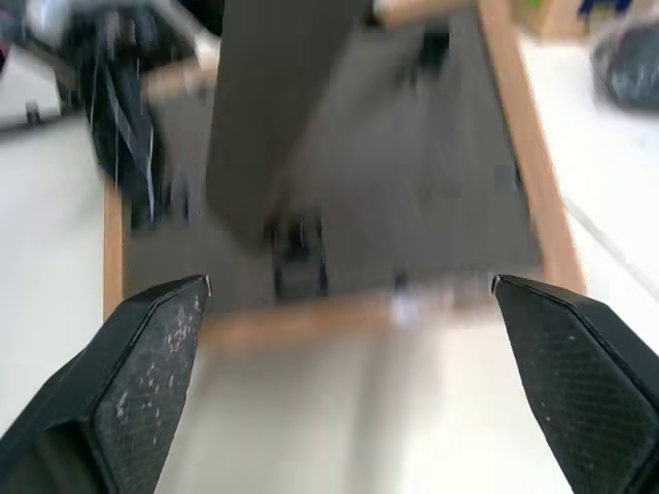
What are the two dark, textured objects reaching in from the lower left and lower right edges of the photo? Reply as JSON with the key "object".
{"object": "gripper fingers"}
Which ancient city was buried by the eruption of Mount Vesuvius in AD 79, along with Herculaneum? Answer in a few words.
Pompeii
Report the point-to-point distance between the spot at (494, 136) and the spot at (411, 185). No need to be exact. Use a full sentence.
The spot at (411, 185) lies at a distance from the spot at (494, 136) of about 3 cm.
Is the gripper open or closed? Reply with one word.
Open
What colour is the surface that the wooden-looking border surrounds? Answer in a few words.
Dark grey
